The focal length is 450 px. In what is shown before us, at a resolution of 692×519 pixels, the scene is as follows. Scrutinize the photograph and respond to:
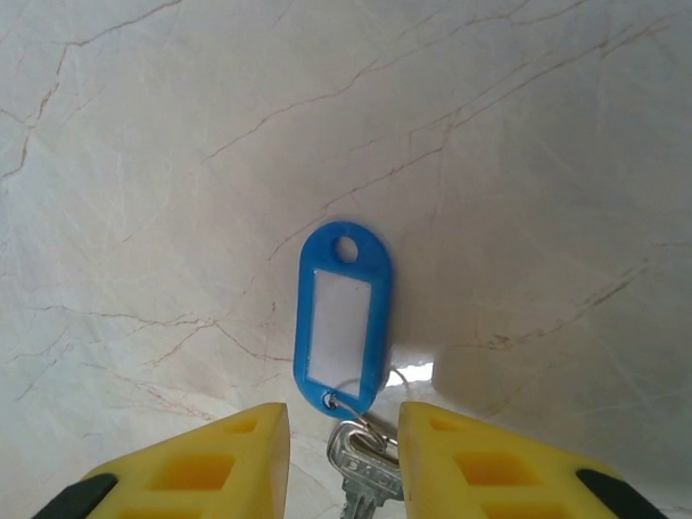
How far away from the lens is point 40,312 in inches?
6.85

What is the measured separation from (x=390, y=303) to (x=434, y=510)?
0.142ft

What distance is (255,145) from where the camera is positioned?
101 millimetres

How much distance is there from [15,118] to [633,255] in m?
0.174

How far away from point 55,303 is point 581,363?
0.175m

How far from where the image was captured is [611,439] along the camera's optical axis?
8.5 centimetres

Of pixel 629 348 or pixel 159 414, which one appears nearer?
pixel 629 348

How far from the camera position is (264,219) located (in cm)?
10.6

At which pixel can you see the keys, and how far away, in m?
(343, 321), 0.102 m

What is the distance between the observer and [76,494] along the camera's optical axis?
2.35 inches

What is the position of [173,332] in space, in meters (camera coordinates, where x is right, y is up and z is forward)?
(-0.053, -0.023, 0.137)

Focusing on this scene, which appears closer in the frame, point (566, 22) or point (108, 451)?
point (566, 22)

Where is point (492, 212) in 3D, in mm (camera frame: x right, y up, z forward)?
(26, 9, 81)

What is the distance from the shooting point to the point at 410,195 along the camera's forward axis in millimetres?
88

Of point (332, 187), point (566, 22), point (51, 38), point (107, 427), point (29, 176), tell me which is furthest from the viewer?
point (107, 427)

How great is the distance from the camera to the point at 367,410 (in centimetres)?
10.7

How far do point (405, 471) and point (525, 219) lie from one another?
53 mm

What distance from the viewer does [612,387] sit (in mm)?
82
